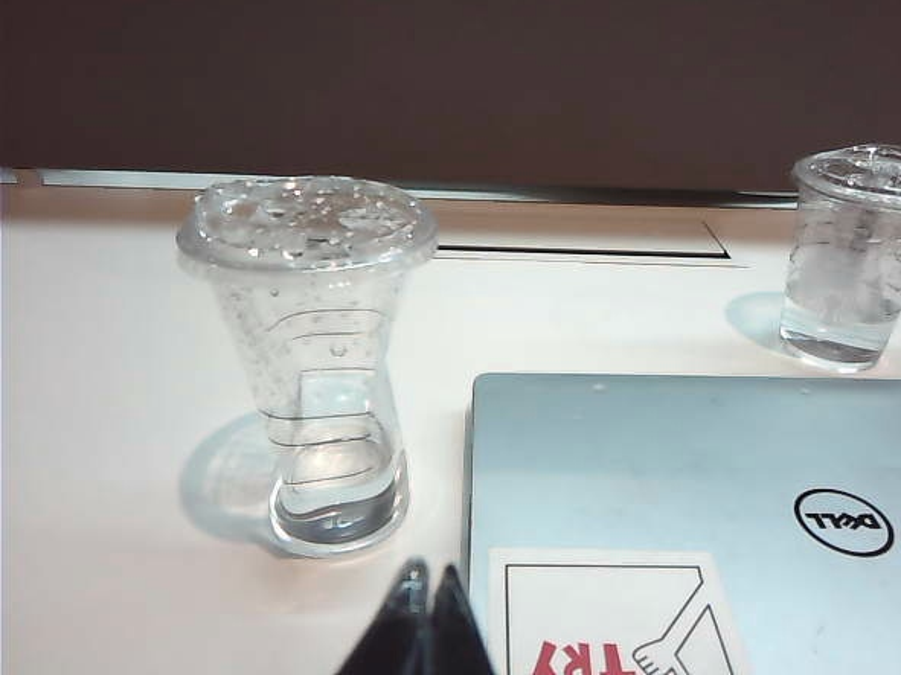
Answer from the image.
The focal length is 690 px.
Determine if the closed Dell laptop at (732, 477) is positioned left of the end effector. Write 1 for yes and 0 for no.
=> 0
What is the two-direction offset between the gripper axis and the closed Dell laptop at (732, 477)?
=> 11.8 cm right, then 15.1 cm down
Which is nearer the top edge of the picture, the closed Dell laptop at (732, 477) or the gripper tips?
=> the closed Dell laptop at (732, 477)
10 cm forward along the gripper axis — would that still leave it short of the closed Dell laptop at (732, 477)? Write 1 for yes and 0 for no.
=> 1
